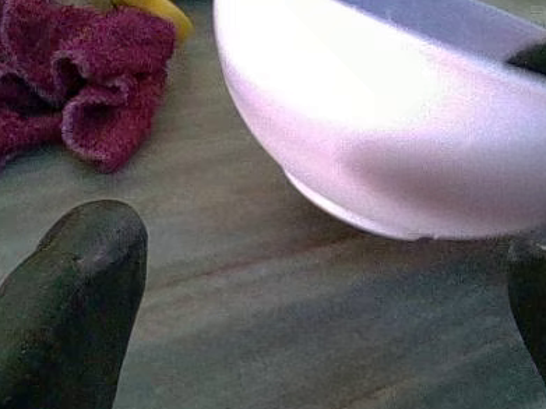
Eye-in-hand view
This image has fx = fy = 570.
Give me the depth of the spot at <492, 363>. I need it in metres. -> 0.152
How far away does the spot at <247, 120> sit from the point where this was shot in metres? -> 0.161
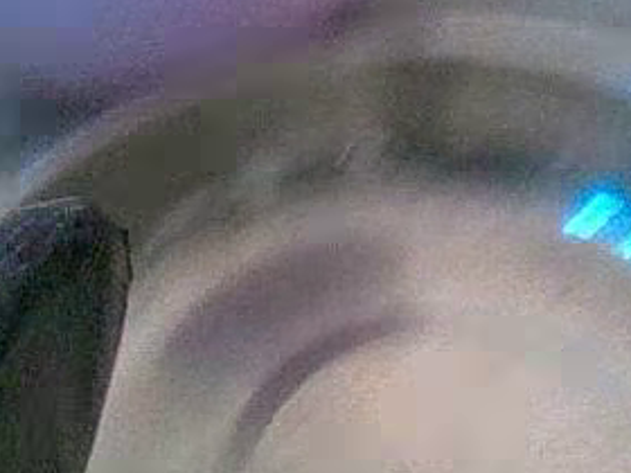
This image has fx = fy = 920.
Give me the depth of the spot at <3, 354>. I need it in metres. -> 0.070
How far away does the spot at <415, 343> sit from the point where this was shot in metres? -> 0.159
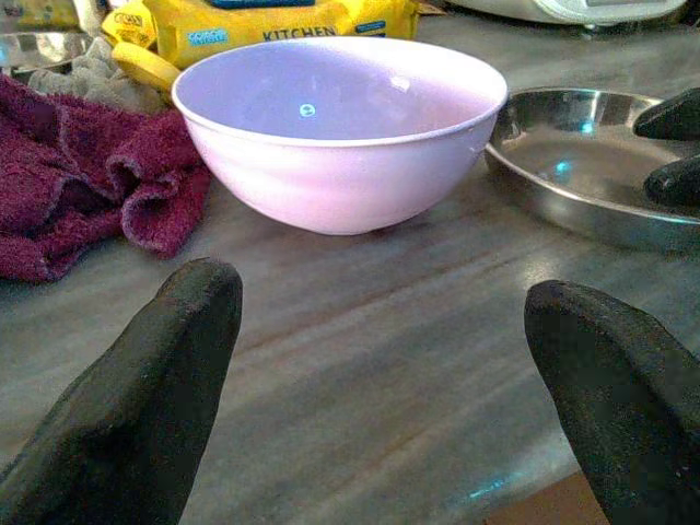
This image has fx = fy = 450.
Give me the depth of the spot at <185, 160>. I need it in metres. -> 0.216
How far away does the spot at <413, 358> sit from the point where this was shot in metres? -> 0.156
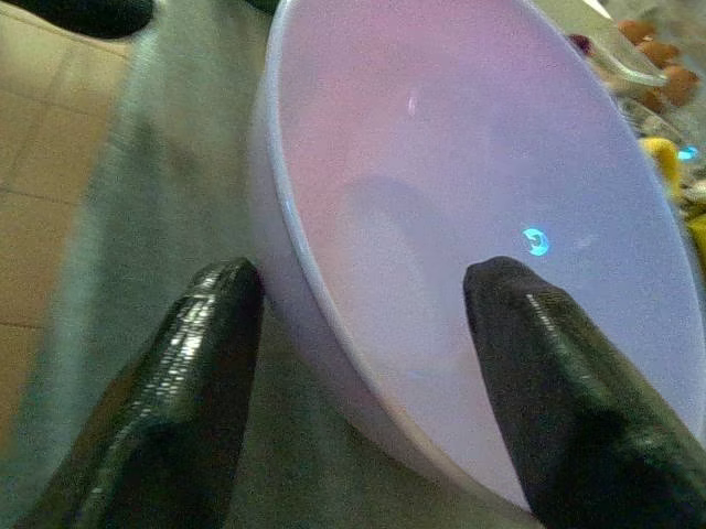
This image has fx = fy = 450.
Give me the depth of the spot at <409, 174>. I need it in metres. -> 0.166
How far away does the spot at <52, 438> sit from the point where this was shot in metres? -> 0.094
